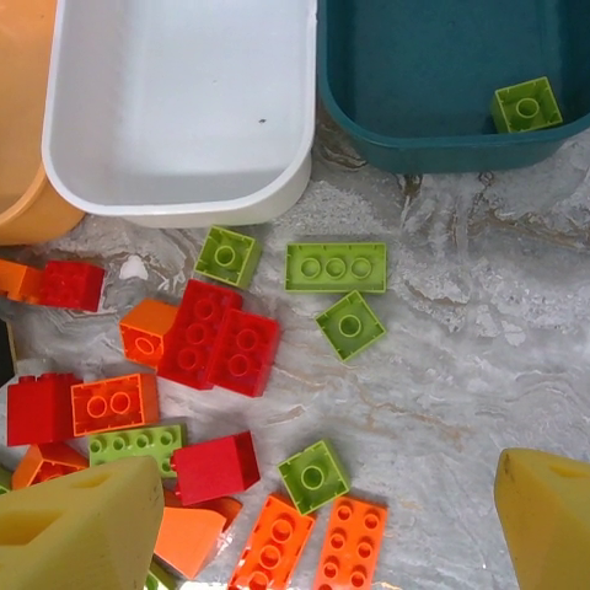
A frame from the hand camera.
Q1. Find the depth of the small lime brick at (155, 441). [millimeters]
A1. Approx. 300 mm.

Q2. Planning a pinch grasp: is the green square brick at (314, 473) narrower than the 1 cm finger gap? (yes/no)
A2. No.

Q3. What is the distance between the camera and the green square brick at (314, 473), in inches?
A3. Approx. 11.0 in.

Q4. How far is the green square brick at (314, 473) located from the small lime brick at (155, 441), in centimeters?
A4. Approx. 10.3 cm.

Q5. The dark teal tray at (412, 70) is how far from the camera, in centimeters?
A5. Approx. 32.7 cm.

